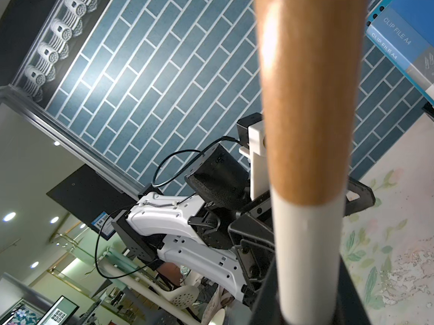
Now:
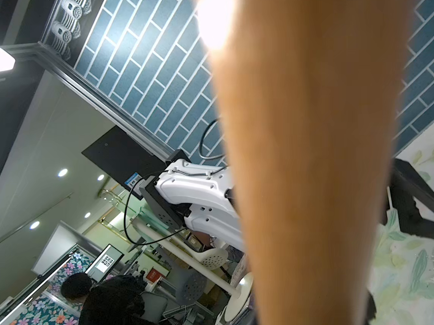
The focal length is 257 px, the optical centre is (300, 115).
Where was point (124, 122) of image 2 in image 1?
[95, 161]
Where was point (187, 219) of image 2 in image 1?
[160, 251]
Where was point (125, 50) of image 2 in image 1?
[101, 92]
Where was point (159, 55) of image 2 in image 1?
[135, 97]
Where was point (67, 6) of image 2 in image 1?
[44, 52]
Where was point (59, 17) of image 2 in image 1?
[34, 61]
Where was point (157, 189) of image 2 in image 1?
[128, 222]
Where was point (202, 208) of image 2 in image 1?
[175, 239]
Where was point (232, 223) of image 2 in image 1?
[203, 253]
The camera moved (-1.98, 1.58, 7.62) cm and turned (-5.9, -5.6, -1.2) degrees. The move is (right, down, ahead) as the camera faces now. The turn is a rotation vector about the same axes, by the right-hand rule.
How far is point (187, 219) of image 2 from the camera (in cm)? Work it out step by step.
Match in image 1: (160, 251)
Lens distortion: small, but non-square pixels can throw off triangulation
Estimated depth ≈ 47.5 cm
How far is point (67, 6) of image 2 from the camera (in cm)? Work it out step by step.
Match in image 1: (44, 52)
Lens distortion: small, but non-square pixels can throw off triangulation
Estimated depth ≈ 67.9 cm
